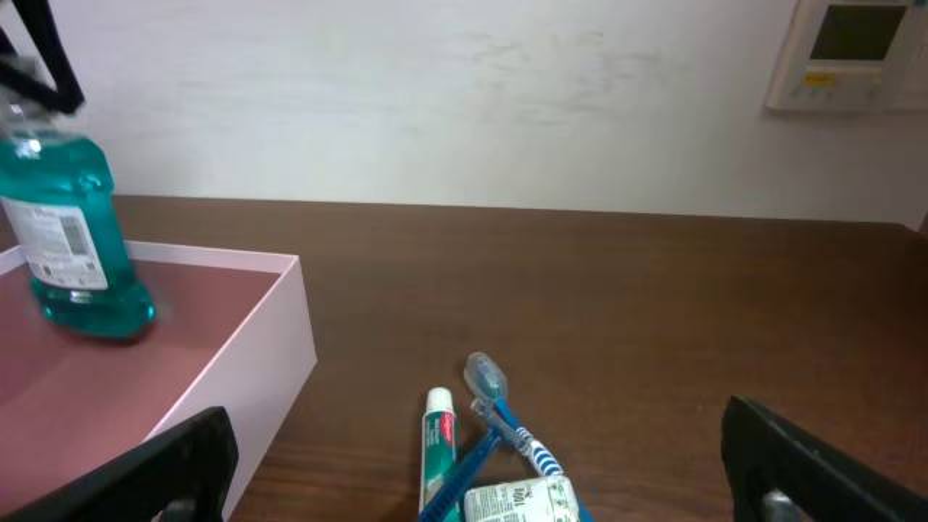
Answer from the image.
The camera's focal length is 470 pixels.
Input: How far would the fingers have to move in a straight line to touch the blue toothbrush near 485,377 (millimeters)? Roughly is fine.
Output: ~232 mm.
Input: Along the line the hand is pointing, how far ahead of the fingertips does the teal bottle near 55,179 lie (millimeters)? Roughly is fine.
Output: ~187 mm.
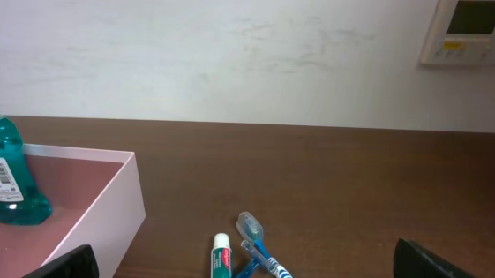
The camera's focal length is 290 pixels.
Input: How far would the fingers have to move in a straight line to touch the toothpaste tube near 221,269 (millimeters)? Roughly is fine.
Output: ~187 mm.
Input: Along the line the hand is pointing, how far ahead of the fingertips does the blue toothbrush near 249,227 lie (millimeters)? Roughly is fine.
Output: ~187 mm.
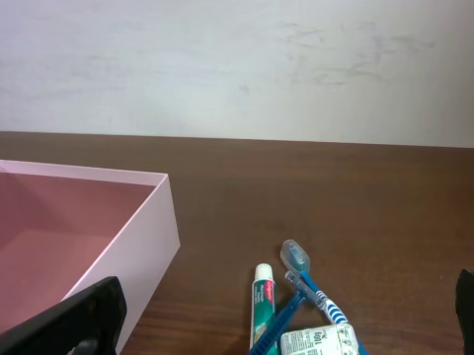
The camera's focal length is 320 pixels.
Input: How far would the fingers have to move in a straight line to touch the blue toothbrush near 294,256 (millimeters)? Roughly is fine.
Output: ~231 mm.
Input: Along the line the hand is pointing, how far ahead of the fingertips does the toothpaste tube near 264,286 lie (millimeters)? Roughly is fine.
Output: ~144 mm.
